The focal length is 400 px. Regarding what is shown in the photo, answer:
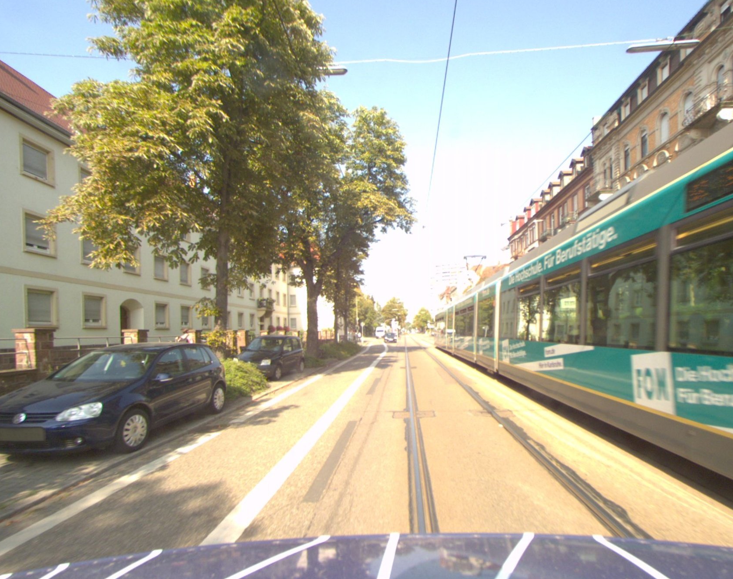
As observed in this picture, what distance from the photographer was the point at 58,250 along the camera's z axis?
18381mm

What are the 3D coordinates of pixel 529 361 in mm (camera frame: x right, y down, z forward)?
(3349, 1468, 7717)

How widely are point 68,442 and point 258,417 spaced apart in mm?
3788

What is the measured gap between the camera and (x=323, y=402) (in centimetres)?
941

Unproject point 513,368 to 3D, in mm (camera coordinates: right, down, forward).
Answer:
(3445, 1861, 8844)

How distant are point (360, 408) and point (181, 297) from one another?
2261 cm

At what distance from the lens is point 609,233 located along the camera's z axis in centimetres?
490

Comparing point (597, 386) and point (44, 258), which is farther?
point (44, 258)

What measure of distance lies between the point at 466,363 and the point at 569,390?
468 inches

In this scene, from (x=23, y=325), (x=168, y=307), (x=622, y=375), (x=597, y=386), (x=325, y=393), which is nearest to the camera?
(x=622, y=375)

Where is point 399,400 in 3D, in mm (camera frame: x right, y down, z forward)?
(822, 2659, 9097)

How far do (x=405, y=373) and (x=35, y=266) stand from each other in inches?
610

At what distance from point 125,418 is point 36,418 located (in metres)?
0.92

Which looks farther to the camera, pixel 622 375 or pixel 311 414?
pixel 311 414

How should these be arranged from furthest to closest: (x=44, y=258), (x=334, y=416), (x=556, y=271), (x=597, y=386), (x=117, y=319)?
(x=117, y=319) → (x=44, y=258) → (x=334, y=416) → (x=556, y=271) → (x=597, y=386)

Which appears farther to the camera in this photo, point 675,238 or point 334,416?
point 334,416

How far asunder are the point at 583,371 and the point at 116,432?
6474 mm

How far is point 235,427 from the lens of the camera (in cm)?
762

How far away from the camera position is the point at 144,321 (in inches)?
924

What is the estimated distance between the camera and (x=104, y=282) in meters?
20.8

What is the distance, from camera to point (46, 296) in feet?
58.1

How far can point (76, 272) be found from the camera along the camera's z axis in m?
19.2

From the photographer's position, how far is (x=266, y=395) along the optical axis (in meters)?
11.1
